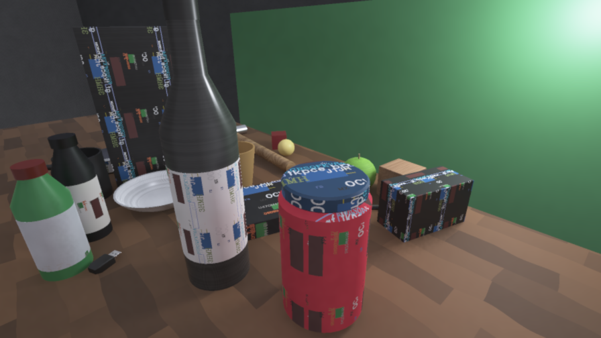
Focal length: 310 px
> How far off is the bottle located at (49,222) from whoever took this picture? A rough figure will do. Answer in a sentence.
It's 35 centimeters away.
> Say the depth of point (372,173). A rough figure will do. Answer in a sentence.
Point (372,173) sits about 55 centimeters away.
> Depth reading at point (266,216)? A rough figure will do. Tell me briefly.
Roughly 45 centimeters.
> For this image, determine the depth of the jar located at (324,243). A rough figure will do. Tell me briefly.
About 26 centimeters.
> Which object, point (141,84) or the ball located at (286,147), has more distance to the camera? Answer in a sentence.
The ball located at (286,147) sits farther back.
